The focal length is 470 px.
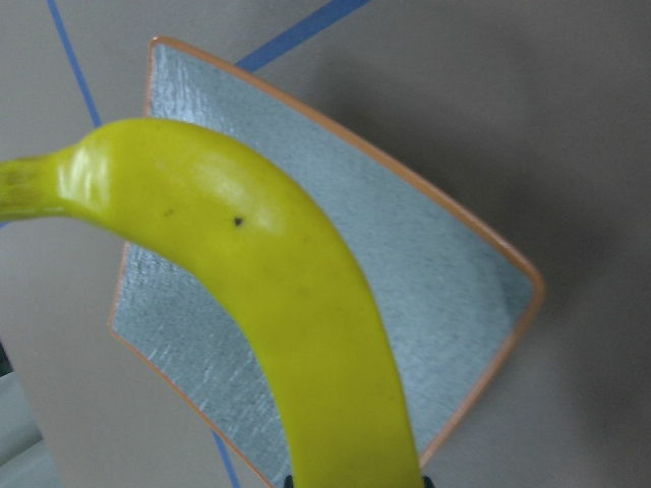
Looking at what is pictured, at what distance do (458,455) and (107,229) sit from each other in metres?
0.237

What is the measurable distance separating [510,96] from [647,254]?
0.088 metres

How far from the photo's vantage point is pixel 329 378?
0.367 ft

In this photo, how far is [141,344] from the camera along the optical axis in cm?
31.9

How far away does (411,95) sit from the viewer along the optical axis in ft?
0.761

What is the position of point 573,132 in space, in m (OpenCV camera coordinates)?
(0.104, -0.048, 0.198)

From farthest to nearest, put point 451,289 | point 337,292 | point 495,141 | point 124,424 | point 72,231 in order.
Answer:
1. point 124,424
2. point 72,231
3. point 495,141
4. point 451,289
5. point 337,292

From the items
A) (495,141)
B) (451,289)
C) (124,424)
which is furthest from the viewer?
(124,424)

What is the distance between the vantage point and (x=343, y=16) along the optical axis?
0.240m

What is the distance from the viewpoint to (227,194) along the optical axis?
0.115 metres

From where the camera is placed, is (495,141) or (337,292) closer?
(337,292)

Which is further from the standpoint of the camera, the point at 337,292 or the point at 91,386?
the point at 91,386

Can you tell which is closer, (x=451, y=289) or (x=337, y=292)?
(x=337, y=292)

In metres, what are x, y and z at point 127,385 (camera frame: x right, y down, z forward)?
(-0.198, 0.140, 0.473)

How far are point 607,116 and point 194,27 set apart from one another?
0.239 meters

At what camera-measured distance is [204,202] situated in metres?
0.114

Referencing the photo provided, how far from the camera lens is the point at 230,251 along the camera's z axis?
11.4 centimetres

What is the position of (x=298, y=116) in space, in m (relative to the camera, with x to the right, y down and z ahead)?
(-0.011, -0.055, 0.201)

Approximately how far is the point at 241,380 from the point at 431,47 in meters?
0.219

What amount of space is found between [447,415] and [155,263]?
19.8cm

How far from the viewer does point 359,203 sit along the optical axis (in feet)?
0.670

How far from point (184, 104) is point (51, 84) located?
0.240 m

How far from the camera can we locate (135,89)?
0.344m
